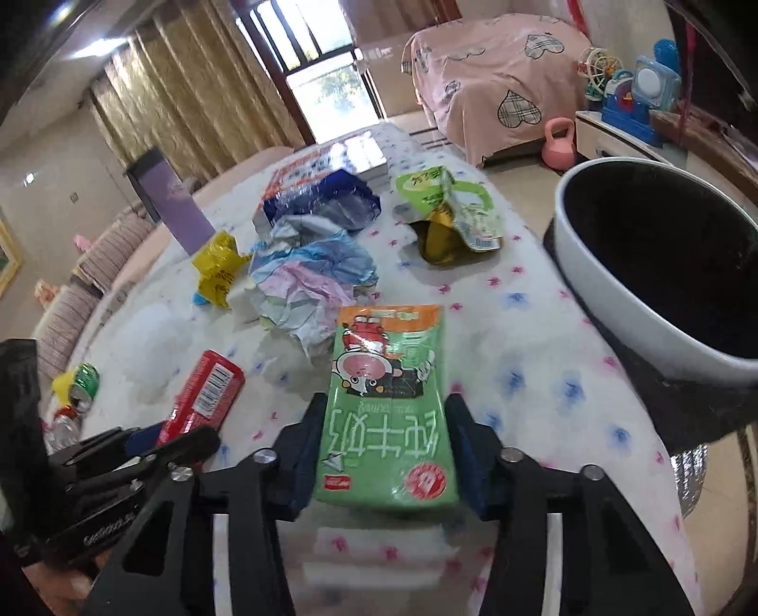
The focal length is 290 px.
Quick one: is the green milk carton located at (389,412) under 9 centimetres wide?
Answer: Yes
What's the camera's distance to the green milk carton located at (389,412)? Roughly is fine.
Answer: 10 centimetres
